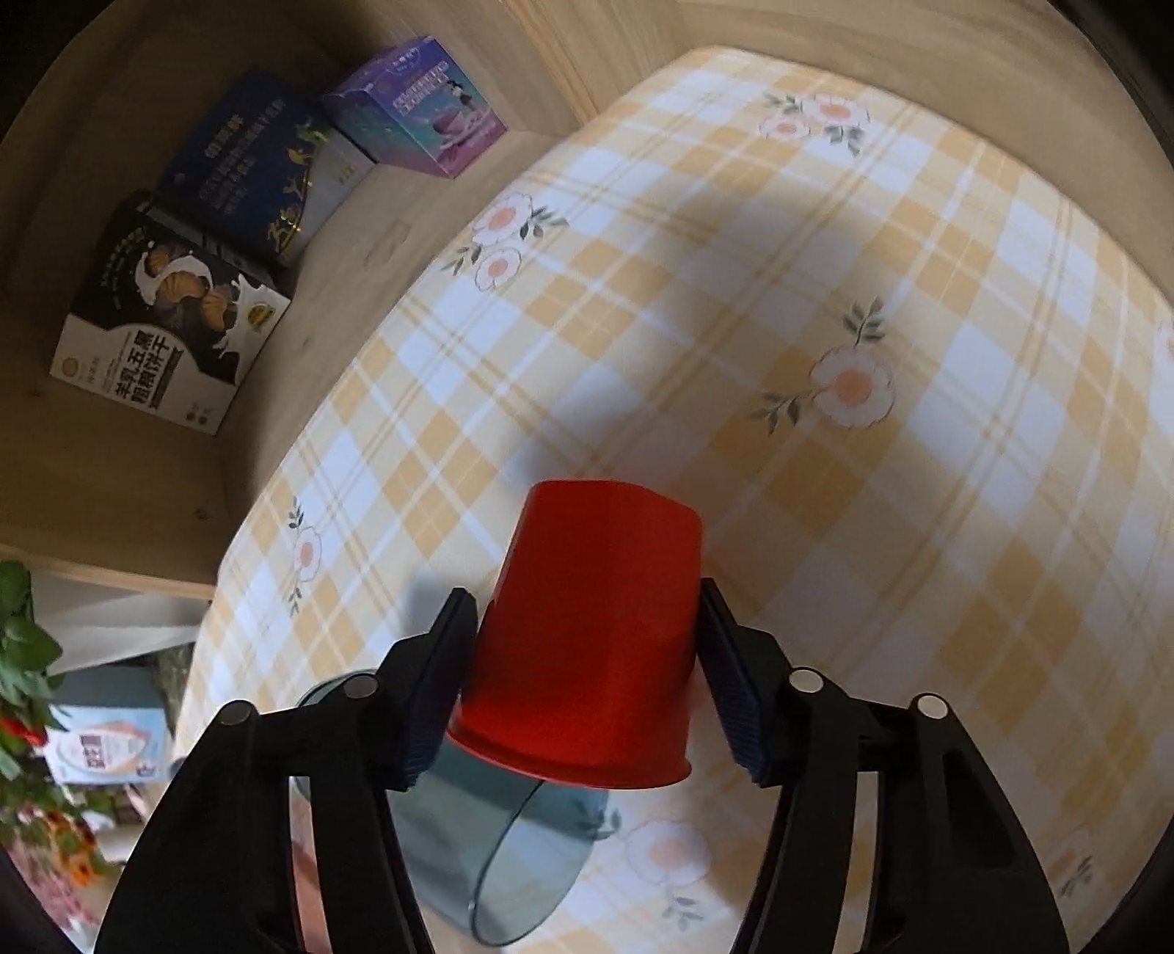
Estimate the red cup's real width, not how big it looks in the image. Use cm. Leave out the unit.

4.8

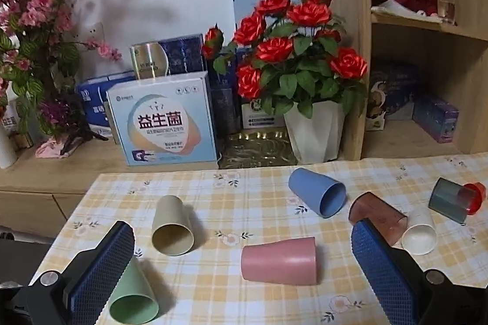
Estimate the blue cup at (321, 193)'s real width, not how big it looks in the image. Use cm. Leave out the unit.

6.4

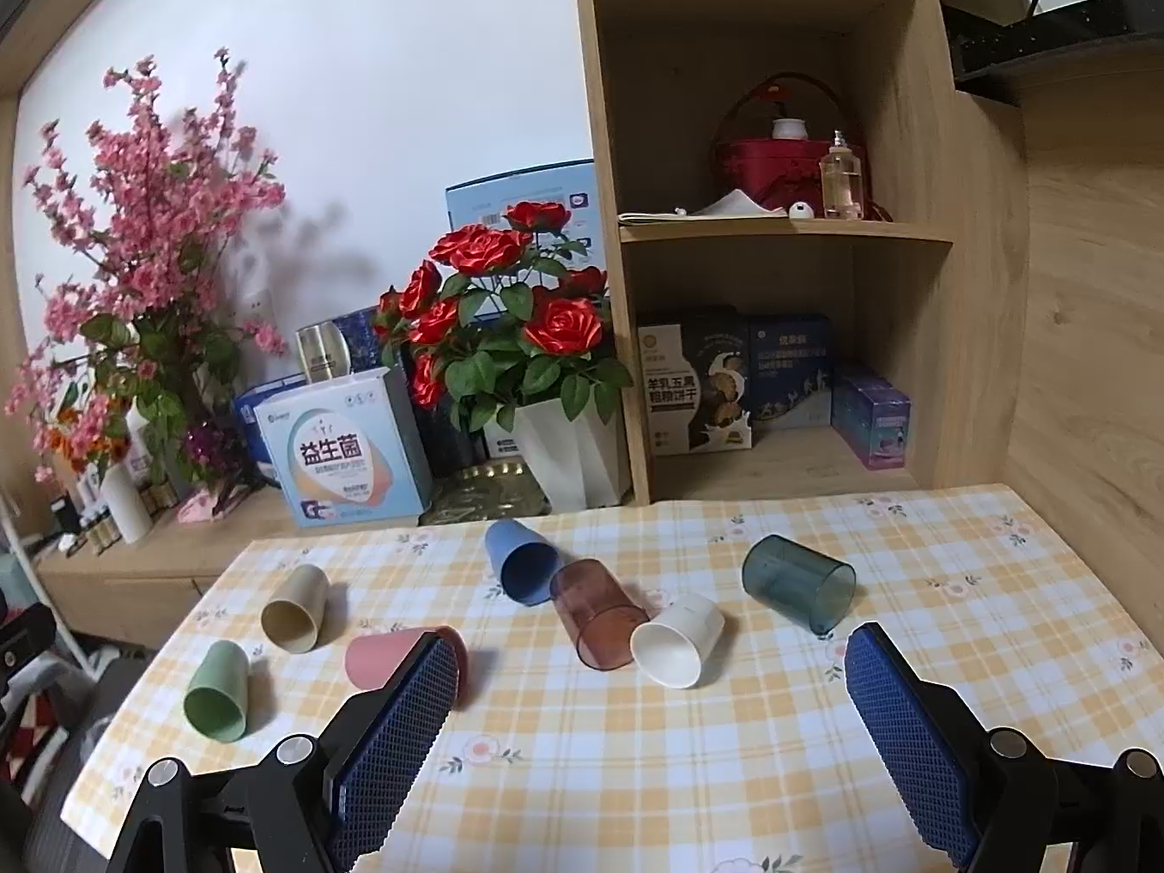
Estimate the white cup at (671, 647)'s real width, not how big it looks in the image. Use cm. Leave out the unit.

5.7

